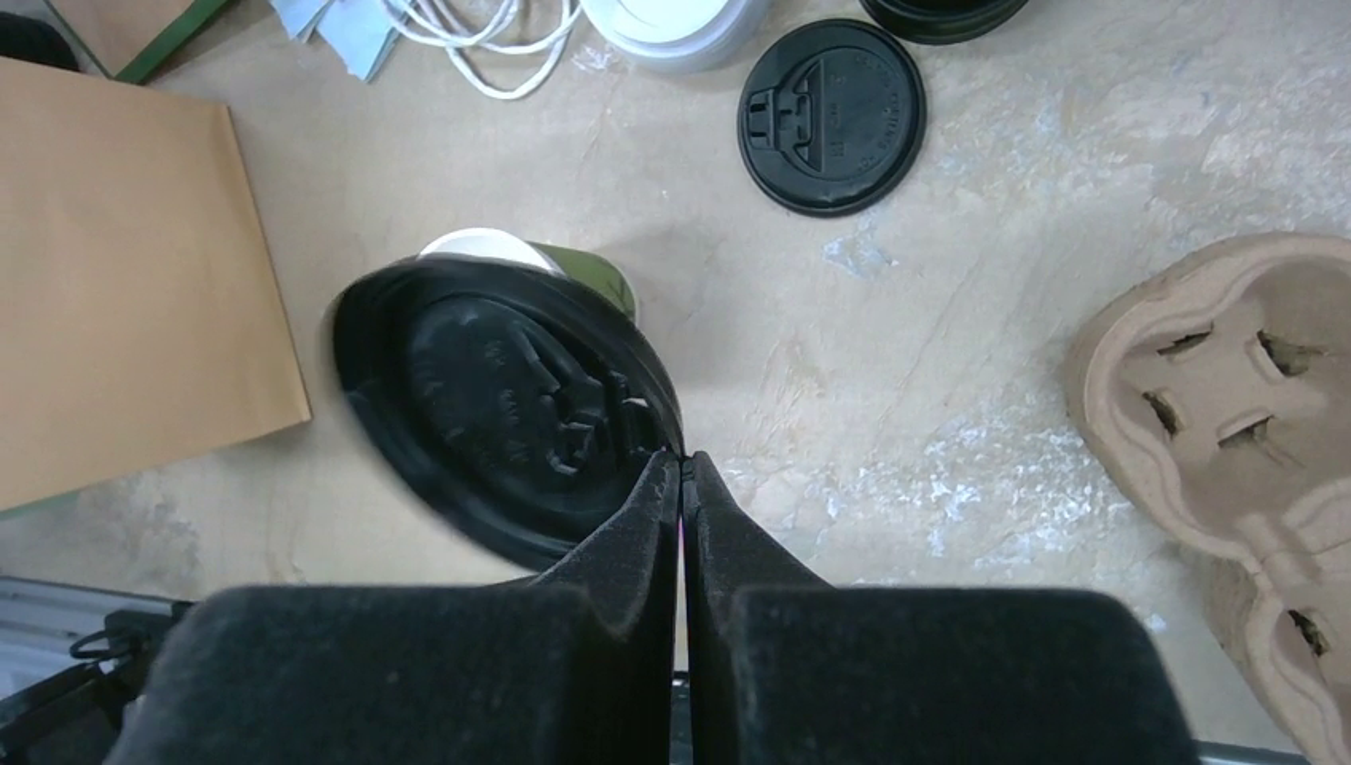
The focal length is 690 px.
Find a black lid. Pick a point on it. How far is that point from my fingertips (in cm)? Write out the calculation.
Where the fingertips would meet: pixel (680, 464), depth ≈ 15.0 cm
Black lid: pixel (832, 115), depth ≈ 32.1 cm
Ahead = object depth - fingertip depth = 32.1 - 15.0 = 17.1 cm
Right of the fingertips ≈ 6.9 cm
Down from the fingertips ≈ -14.5 cm
Total distance = √(ahead² + right² + down²) = √(17.1² + 6.9² + (-14.5)²) = 23.5 cm
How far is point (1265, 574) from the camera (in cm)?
25.1
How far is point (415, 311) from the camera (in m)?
0.159
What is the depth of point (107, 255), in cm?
35.7
